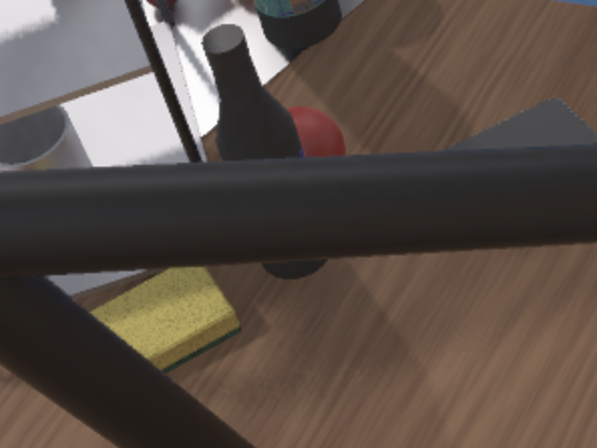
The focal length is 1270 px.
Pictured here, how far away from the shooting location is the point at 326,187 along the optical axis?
1.650 feet

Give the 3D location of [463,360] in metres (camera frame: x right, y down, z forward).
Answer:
(0.116, 0.098, 0.939)

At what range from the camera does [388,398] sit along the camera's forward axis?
0.930 meters

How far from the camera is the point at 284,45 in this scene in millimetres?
1200

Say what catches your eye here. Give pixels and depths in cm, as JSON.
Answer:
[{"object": "sponge", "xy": [171, 316], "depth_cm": 98.7}]

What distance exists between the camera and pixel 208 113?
116.8 centimetres

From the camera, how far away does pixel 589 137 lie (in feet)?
3.418

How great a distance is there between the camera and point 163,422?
1.944ft

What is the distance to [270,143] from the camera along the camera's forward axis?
0.916 metres

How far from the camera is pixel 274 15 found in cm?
117.3
